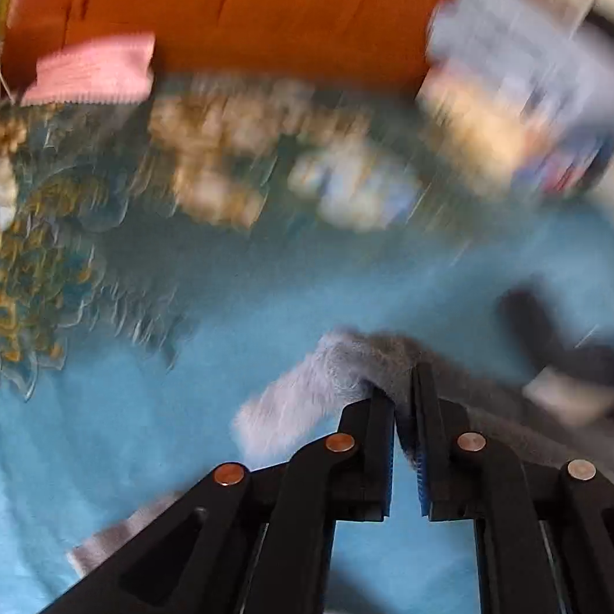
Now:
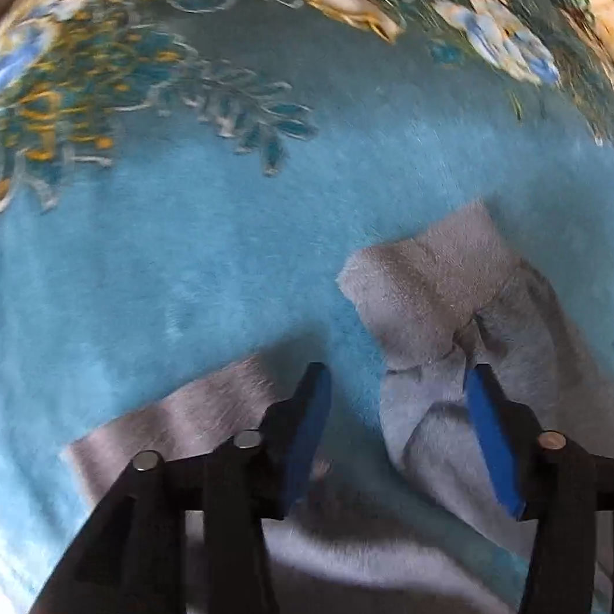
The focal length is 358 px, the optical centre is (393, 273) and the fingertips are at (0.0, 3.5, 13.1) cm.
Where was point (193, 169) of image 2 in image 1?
[117, 370]
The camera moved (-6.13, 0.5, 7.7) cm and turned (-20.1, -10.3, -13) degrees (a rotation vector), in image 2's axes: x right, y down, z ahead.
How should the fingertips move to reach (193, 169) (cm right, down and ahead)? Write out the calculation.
In image 1: (117, 370)
Lens distortion: too large to triangulate
Depth by eye ≈ 15.6 cm
Right of the camera ≈ -10.2 cm
Down from the camera ≈ -5.3 cm
Offset = (right, down, depth) − fingertips = (-10.2, -5.3, 15.6) − (0.0, 3.5, 13.1) = (-10.2, -8.8, 2.5) cm
Between the fingers? no
